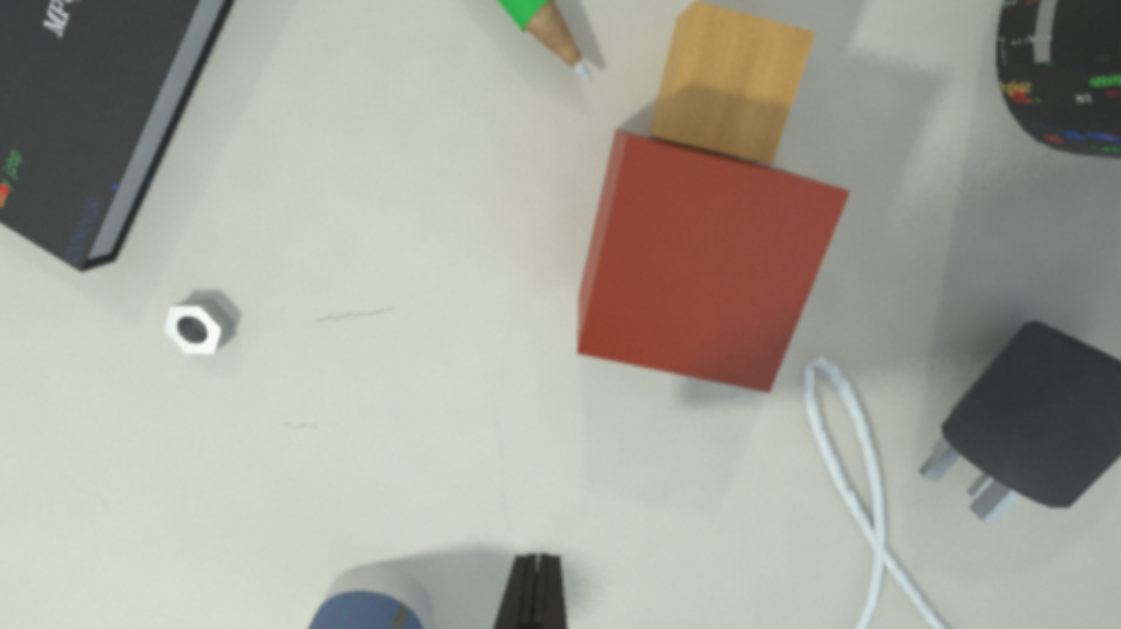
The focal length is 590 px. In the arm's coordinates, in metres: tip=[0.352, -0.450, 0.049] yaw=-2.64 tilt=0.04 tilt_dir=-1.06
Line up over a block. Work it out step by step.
Block: at (701, 261)
Going straight down, the gripper lands at: (551, 434)
Error right in the picture ≈ 0.039 m
Error up in the picture ≈ 0.077 m
Picture right, in the arm's axes = (cos(yaw), sin(yaw)) = (cos(-2.64), sin(-2.64)) = (-0.877, -0.481)
Picture up, in the arm's axes = (-sin(yaw), cos(yaw)) = (0.481, -0.877)
Move = error right * picture right + error up * picture up = 0.039 * (-0.877, -0.481) + 0.077 * (0.481, -0.877) = (0.003, -0.086) m
Goal = tip + move = (0.352, -0.450) + (0.003, -0.086) = (0.355, -0.536) m
Distance to move = sqrt(0.003^2 + (-0.086)^2) = 0.086 m
Lined up before moving (within 0.02 m)? 0.086 >= 0.02, so no
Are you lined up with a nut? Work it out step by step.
Nut: at (190, 332)
Going straight down, the gripper lands at: (551, 434)
Error right in the picture ≈ -0.121 m
Error up in the picture ≈ 0.039 m
Picture right, in the arm's axes = (cos(yaw), sin(yaw)) = (cos(-2.64), sin(-2.64)) = (-0.877, -0.481)
Picture up, in the arm's axes = (-sin(yaw), cos(yaw)) = (0.481, -0.877)
Move = error right * picture right + error up * picture up = -0.121 * (-0.877, -0.481) + 0.039 * (0.481, -0.877) = (0.125, 0.024) m
Goal = tip + move = (0.352, -0.450) + (0.125, 0.024) = (0.477, -0.426) m
Distance to move = sqrt(0.125^2 + 0.024^2) = 0.127 m
Lined up (within 0.02 m)? 0.127 >= 0.02, so no
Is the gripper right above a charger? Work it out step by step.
Charger: at (1046, 421)
Going straight down, the gripper lands at: (551, 434)
Error right in the picture ≈ 0.149 m
Error up in the picture ≈ 0.028 m
Picture right, in the arm's axes = (cos(yaw), sin(yaw)) = (cos(-2.64), sin(-2.64)) = (-0.877, -0.481)
Picture up, in the arm's axes = (-sin(yaw), cos(yaw)) = (0.481, -0.877)
Move = error right * picture right + error up * picture up = 0.149 * (-0.877, -0.481) + 0.028 * (0.481, -0.877) = (-0.117, -0.096) m
Goal = tip + move = (0.352, -0.450) + (-0.117, -0.096) = (0.235, -0.546) m
Distance to move = sqrt((-0.117)^2 + (-0.096)^2) = 0.151 m
Lined up (within 0.02 m)? 0.151 >= 0.02, so no
